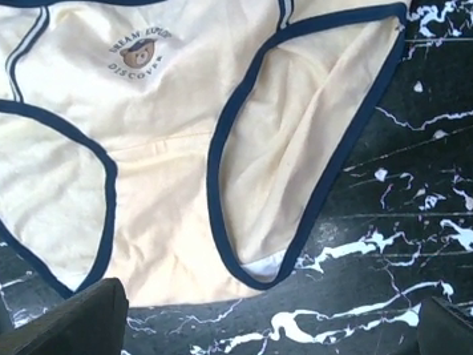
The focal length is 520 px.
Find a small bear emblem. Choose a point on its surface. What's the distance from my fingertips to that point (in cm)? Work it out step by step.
Where the fingertips would meet: at (266, 307), depth ≈ 14.9 cm
Small bear emblem: at (138, 53), depth ≈ 27.9 cm
Forward = object depth - fingertip depth = 27.9 - 14.9 = 13.0 cm
Right of the fingertips ≈ -7.0 cm
Down from the fingertips ≈ -11.9 cm
Straight-line distance = √(forward² + right² + down²) = √(13.0² + (-7.0)² + (-11.9)²) = 19.0 cm
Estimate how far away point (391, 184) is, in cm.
28.2
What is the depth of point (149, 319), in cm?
32.3
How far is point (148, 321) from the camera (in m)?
0.323
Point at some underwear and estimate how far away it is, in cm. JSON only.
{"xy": [153, 134], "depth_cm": 29.0}
